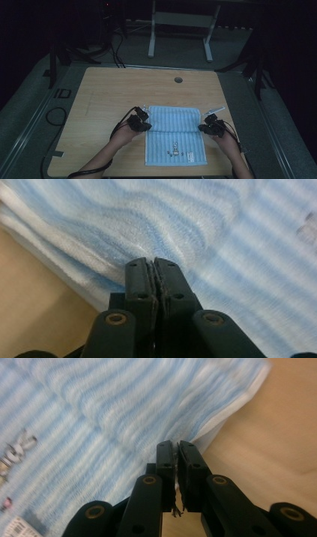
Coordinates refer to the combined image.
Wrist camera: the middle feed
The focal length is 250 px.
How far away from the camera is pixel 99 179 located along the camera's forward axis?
0.15 m

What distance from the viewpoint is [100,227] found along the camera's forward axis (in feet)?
0.40

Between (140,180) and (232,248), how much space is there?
0.07 m

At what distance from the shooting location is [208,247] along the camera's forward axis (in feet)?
0.50

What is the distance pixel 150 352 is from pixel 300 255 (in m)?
0.13

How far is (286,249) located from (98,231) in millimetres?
121

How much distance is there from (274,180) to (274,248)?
50mm

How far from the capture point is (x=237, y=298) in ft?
0.50

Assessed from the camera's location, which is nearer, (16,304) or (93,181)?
(16,304)

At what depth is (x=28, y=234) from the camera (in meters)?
0.13

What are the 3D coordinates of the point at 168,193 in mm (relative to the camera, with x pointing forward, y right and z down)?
(154, 5, -46)

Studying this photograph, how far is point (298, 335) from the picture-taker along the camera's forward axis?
0.516 ft

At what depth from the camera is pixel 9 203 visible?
0.13 metres

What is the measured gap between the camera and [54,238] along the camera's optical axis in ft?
0.42

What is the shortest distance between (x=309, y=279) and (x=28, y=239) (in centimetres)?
17.1

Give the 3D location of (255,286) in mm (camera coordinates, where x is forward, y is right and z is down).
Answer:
(157, 57, 11)

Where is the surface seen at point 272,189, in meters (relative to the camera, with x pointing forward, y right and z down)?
(0.180, 0.076, -0.053)

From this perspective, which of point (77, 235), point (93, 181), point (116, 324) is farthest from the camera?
point (93, 181)

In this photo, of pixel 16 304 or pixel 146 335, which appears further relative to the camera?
pixel 16 304

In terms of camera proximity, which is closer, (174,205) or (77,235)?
(77,235)

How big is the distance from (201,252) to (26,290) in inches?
3.95

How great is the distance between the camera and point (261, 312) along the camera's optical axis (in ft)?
0.51

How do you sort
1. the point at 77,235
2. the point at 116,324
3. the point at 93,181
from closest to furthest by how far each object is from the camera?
the point at 116,324 → the point at 77,235 → the point at 93,181
